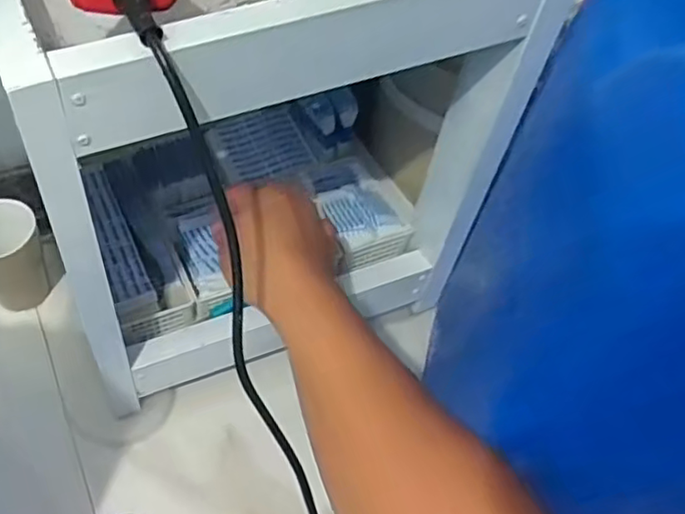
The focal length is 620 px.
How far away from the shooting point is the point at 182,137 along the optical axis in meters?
0.674

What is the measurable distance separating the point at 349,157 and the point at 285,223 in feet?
0.913

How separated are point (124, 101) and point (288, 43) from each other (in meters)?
0.109

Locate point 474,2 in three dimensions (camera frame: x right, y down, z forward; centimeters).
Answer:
(7.4, -15.1, 43.3)

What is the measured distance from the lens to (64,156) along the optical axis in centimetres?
33.7

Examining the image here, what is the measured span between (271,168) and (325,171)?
57mm

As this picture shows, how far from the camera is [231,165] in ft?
2.253

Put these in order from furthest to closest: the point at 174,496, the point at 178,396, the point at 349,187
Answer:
the point at 349,187 > the point at 178,396 > the point at 174,496

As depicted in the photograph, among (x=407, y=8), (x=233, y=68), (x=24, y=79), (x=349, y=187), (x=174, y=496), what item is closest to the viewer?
(x=24, y=79)

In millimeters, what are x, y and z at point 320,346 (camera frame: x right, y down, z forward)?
(-15, 57, 392)

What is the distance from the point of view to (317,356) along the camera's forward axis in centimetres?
39.3

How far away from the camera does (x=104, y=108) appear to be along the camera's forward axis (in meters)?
0.330

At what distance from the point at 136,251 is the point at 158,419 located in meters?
0.166

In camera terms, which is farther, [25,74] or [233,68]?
[233,68]

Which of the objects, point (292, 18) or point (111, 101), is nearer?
point (111, 101)

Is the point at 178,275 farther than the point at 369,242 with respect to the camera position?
No

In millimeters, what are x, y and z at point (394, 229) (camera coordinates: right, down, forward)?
(45, -24, 651)

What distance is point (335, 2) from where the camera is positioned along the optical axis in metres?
0.389

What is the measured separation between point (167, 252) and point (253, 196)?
164 millimetres

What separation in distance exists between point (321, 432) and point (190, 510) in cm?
22.1

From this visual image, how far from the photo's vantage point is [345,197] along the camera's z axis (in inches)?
25.90

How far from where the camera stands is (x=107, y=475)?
0.525 meters

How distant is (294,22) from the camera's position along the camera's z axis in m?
0.381
